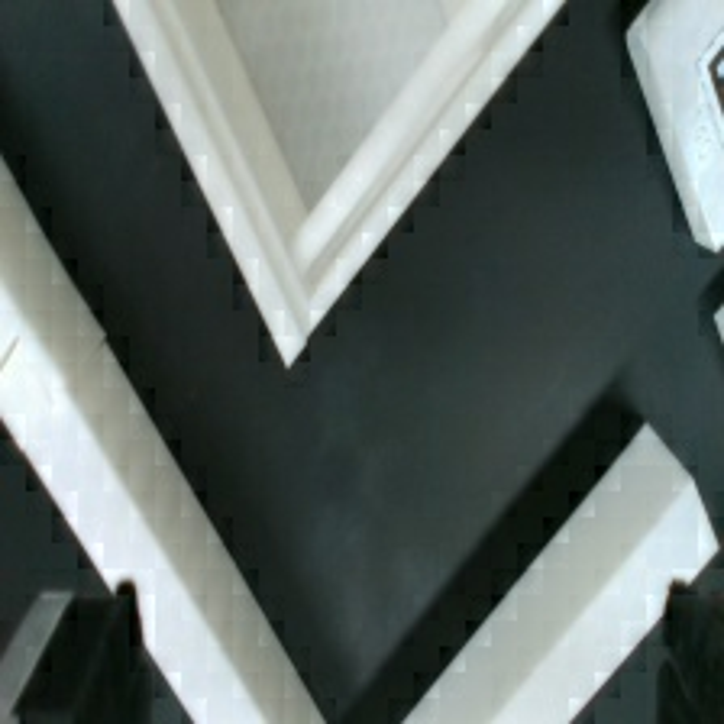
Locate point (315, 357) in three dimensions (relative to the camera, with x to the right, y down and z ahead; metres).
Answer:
(-0.020, 0.000, 0.197)

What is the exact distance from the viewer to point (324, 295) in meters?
0.133

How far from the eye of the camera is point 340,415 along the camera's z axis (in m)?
0.201

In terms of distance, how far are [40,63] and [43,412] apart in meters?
0.068

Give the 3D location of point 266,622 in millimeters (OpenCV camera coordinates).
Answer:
(-42, 62, 213)

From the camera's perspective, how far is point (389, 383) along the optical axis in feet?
0.655

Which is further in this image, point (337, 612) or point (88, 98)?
point (337, 612)

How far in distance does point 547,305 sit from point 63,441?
6.85 inches

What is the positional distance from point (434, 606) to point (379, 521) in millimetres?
33

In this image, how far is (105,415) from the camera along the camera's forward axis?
0.580ft

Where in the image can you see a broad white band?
(130, 486)

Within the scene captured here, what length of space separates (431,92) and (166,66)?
65 millimetres

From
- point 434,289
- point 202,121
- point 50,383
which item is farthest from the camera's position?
point 434,289

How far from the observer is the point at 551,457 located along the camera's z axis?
208mm

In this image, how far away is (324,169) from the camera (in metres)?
0.184

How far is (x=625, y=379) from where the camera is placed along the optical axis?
203 mm

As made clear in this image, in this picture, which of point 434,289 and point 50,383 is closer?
point 50,383

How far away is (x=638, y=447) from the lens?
202 mm
